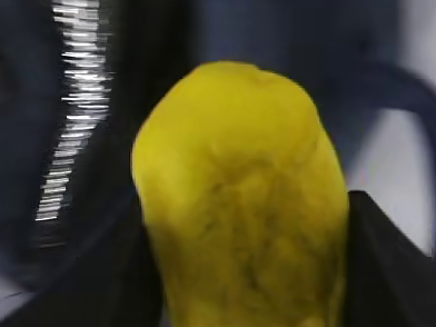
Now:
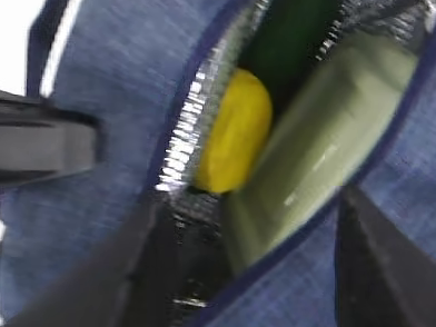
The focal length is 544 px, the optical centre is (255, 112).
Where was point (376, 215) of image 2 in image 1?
on the gripper
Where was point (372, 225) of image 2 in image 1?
on the gripper
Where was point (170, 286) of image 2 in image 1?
on the gripper
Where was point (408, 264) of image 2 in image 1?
on the gripper
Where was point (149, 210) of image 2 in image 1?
on the gripper
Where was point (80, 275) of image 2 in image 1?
on the gripper
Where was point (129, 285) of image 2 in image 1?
on the gripper
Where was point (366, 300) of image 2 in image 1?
on the gripper
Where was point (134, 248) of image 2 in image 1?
on the gripper
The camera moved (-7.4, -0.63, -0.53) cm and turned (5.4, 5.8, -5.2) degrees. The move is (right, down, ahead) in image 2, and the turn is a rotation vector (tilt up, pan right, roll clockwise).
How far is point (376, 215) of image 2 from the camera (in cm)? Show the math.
Same point in image 1: it moves with the camera, so can't triangulate
Estimated depth: about 10.4 cm
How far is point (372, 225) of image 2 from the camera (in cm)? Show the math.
Same point in image 1: it moves with the camera, so can't triangulate
Estimated depth: about 9.9 cm
